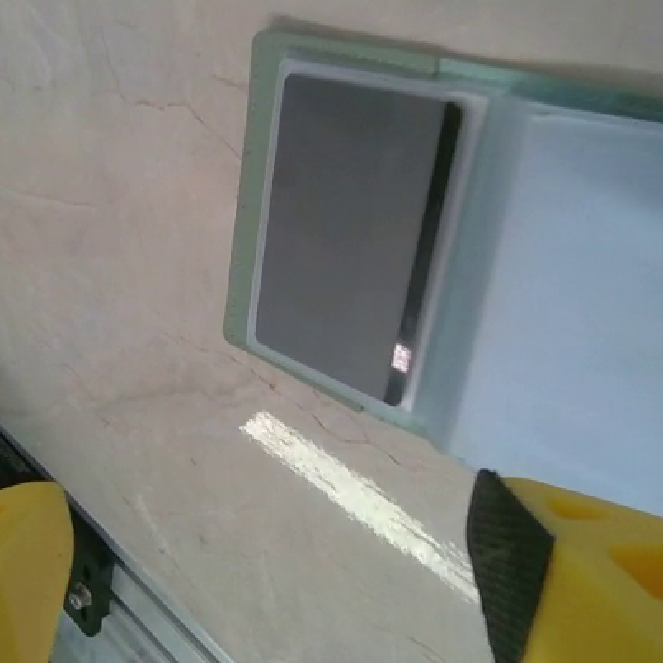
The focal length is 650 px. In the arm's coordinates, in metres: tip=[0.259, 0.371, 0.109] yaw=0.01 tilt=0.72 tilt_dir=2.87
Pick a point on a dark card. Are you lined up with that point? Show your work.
Dark card: at (352, 225)
Where the gripper would land if it went straight down: (504, 333)
Offset right in the image: about -0.045 m
Offset up in the image: about 0.021 m
Image right, in the arm's axes = (cos(yaw), sin(yaw)) = (cos(0.01), sin(0.01)) = (1.000, 0.010)
Image up, in the arm's axes = (-sin(yaw), cos(yaw)) = (-0.010, 1.000)
Move = offset right * image right + offset up * image up = -0.045 * (1.000, 0.010) + 0.021 * (-0.010, 1.000) = (-0.045, 0.021) m
Target = tip + move = (0.259, 0.371) + (-0.045, 0.021) = (0.214, 0.392) m
Distance to move = sqrt((-0.045)^2 + 0.021^2) = 0.050 m
Lined up (within 0.02 m)? 0.050 >= 0.02, so no
